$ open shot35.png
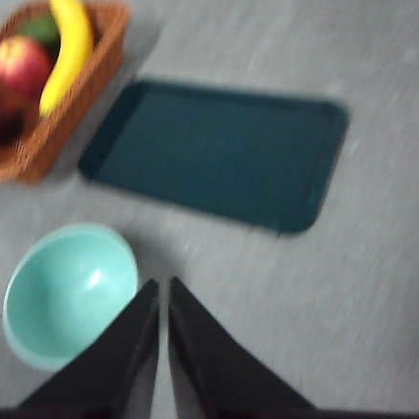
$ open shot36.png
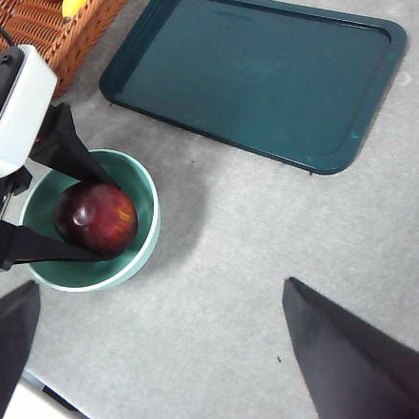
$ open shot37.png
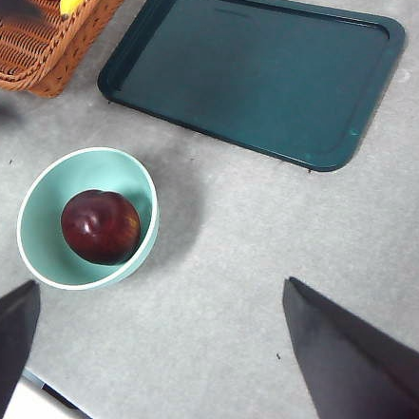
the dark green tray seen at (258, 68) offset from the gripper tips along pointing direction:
32.2cm
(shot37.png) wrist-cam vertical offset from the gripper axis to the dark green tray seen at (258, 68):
3.1cm up
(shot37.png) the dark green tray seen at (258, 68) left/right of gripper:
right
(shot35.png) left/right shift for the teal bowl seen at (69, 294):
8.8cm to the left
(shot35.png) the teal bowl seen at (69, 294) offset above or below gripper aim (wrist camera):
16.9cm down
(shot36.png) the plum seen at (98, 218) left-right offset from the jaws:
4.7cm to the left
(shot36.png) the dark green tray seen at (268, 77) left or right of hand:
right
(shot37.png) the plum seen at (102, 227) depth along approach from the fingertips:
19.0cm
